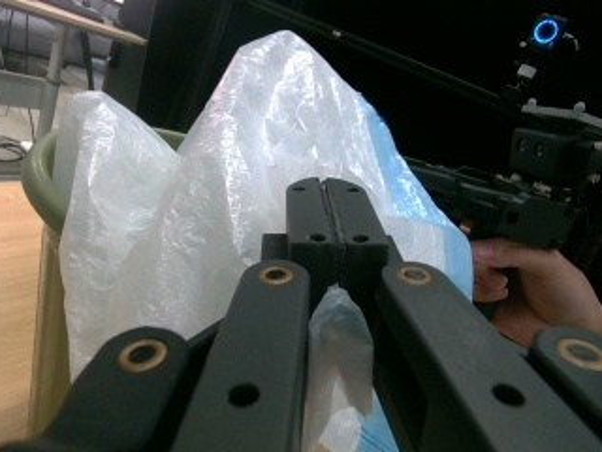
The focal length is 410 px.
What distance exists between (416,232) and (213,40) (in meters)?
1.57

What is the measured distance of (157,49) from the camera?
1.64 meters

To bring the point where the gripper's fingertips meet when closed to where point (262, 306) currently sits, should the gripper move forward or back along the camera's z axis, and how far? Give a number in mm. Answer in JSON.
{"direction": "back", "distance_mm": 39}

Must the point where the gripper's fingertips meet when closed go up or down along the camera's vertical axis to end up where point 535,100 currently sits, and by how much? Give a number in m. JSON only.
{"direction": "up", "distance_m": 0.316}

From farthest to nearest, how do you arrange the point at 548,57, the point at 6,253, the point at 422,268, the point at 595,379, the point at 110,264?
the point at 548,57 → the point at 6,253 → the point at 110,264 → the point at 422,268 → the point at 595,379

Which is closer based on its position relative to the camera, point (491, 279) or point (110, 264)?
point (110, 264)

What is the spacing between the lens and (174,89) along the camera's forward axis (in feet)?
5.49

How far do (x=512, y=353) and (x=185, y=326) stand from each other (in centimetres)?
9.3

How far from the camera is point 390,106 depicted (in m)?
1.22

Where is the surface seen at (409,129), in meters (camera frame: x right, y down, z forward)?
(0.317, -0.284, 1.200)

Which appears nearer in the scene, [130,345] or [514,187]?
[130,345]

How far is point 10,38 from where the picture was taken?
230.5 cm

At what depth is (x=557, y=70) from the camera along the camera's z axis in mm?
1012

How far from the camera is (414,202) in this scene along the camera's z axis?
0.480 feet

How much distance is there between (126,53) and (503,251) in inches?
75.41

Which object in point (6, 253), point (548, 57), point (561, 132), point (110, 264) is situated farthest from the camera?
point (548, 57)

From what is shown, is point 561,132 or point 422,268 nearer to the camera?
point 422,268

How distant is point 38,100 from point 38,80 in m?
0.09

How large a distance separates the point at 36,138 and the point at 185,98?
82.2cm

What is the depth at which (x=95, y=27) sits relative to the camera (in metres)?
1.42

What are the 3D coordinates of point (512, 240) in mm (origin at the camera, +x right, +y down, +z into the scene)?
(136, 9, 263)

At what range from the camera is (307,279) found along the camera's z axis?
0.252 ft

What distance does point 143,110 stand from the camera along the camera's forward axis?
1.74 meters

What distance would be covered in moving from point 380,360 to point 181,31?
1752 mm

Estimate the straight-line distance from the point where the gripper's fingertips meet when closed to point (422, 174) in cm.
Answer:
18.0

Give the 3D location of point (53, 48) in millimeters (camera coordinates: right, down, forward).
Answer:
(-1059, -761, 1722)

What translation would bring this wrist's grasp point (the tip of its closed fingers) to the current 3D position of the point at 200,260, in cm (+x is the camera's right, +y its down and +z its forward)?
(-3.5, 1.6, 2.1)
